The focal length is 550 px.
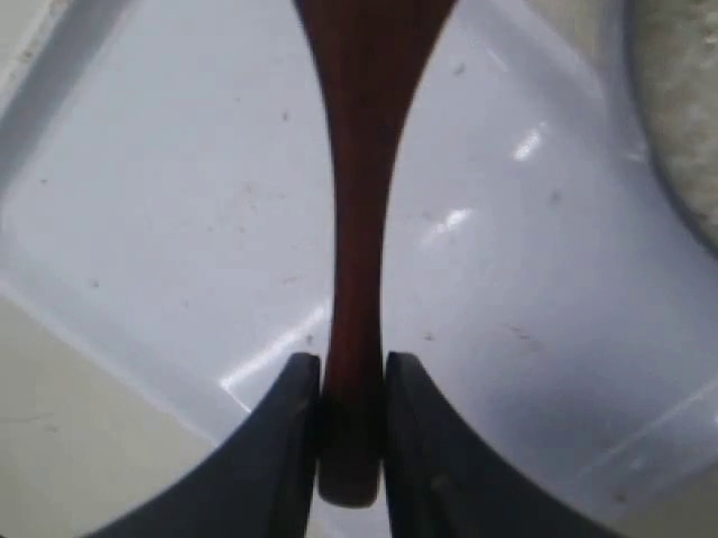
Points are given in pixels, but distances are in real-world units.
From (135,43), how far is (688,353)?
21.3 centimetres

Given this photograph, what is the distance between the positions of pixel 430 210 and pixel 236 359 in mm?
93

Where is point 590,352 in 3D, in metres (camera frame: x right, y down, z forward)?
(0.083, 0.038, 0.198)

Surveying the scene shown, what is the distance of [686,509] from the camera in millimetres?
217

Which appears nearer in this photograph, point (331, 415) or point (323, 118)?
point (331, 415)

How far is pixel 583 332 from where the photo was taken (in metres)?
0.196

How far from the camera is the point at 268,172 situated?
187 millimetres

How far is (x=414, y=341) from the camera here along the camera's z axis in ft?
0.664

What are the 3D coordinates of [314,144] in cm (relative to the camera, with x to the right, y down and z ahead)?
(-1.4, -3.4, 18.3)

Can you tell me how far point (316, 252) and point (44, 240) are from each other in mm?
100

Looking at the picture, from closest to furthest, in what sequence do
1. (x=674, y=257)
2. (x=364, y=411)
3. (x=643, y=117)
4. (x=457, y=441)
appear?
(x=457, y=441) → (x=364, y=411) → (x=643, y=117) → (x=674, y=257)

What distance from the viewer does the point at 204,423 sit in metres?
0.217

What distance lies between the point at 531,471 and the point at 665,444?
4.9 cm

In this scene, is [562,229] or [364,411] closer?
[364,411]

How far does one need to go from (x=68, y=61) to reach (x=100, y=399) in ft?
0.424

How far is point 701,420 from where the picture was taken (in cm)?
19.6

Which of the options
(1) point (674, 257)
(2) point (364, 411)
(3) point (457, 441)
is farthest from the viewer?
(1) point (674, 257)

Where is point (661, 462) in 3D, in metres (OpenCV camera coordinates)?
(0.110, 0.079, 0.202)

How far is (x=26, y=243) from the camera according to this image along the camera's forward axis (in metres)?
0.203

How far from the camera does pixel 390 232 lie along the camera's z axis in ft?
0.627

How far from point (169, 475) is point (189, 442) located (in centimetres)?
2.2

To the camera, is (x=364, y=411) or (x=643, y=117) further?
(x=643, y=117)

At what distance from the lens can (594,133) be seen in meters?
0.172
